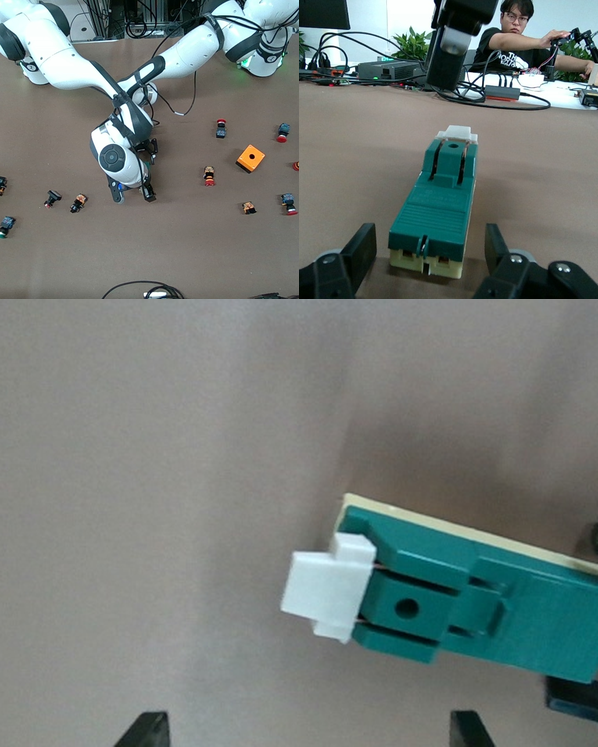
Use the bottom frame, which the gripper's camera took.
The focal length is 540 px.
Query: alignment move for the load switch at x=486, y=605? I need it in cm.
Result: 6.5 cm to the right, 2.9 cm up
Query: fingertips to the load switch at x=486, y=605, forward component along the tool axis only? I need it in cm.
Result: 4.5 cm
